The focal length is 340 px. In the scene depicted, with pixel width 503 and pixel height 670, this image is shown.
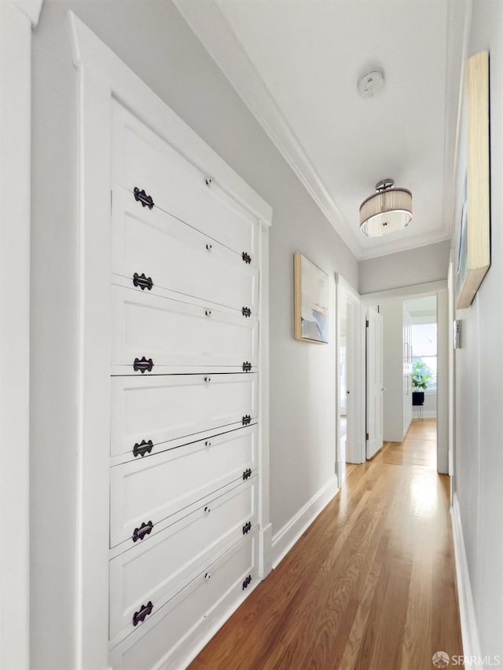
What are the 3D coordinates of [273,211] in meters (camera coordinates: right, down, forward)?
(0.14, -0.78, 2.14)

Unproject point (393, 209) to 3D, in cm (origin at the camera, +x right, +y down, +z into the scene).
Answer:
(103, -91, 246)

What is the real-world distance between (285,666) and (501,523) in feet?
3.77

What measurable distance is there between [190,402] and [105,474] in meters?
0.45

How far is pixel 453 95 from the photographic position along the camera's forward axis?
73.6 inches

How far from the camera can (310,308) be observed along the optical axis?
8.47 ft

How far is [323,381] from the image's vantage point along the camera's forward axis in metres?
3.00

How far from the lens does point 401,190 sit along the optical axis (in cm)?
249

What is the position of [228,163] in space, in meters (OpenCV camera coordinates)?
(-0.12, -0.85, 1.69)

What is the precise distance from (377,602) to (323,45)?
2729 mm

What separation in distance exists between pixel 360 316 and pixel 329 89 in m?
2.74

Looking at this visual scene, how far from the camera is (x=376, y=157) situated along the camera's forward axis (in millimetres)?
2502

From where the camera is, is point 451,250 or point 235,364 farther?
point 451,250

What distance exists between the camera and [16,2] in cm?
81

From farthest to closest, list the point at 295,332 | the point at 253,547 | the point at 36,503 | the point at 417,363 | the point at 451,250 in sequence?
the point at 417,363
the point at 451,250
the point at 295,332
the point at 253,547
the point at 36,503

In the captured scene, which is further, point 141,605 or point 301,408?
point 301,408

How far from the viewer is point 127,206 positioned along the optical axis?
1.12 m

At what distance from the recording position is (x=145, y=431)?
1171mm

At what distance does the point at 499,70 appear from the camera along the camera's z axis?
769 millimetres

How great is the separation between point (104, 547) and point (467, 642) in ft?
4.71

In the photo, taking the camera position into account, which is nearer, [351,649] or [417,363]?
[351,649]

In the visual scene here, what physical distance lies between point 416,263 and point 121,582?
158 inches

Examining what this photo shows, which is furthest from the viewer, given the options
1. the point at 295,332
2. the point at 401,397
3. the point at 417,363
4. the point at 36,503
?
the point at 417,363
